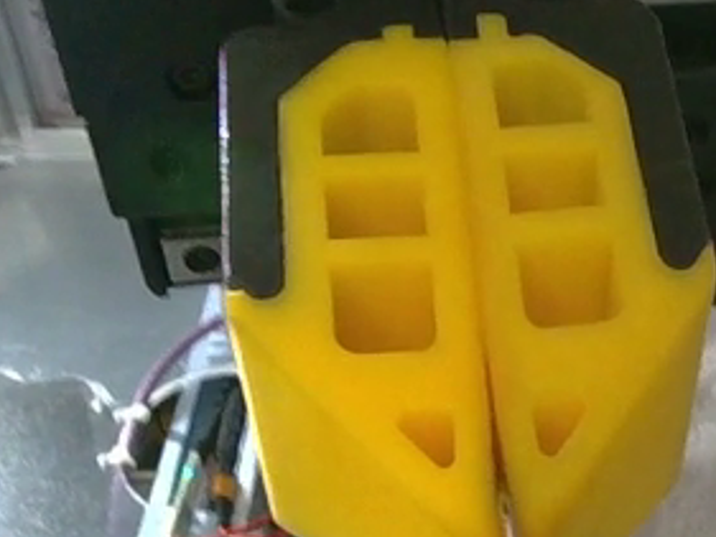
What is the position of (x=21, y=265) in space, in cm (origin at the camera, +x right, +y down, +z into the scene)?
(-19.8, -0.1, 63.0)

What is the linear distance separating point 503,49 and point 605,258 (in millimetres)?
29

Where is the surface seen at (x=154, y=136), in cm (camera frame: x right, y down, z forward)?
(-2.9, -1.9, 15.0)

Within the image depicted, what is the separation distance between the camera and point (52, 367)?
559 mm

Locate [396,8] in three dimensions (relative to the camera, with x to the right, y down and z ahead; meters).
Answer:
(0.005, -0.032, 0.126)

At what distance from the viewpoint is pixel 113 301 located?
0.598 m

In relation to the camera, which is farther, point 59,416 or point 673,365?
point 59,416

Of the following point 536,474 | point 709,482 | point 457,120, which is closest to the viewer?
point 536,474

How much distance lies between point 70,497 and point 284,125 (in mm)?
418

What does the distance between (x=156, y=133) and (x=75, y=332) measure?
45.2 cm

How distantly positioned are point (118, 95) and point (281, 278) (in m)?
0.056

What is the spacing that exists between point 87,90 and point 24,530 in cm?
38.1

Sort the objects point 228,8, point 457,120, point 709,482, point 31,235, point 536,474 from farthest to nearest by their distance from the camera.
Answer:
point 31,235
point 709,482
point 228,8
point 457,120
point 536,474

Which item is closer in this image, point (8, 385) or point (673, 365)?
point (673, 365)

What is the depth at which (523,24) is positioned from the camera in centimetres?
12.0

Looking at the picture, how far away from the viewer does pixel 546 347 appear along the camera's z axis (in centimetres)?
9.6

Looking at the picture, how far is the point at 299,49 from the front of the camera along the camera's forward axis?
120mm

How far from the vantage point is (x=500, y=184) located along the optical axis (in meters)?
0.107

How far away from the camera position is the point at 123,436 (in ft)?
1.675

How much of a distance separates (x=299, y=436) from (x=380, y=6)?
0.057 meters

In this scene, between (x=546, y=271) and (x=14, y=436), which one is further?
(x=14, y=436)

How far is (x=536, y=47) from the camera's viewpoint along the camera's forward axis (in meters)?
0.117

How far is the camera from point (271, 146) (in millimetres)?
112
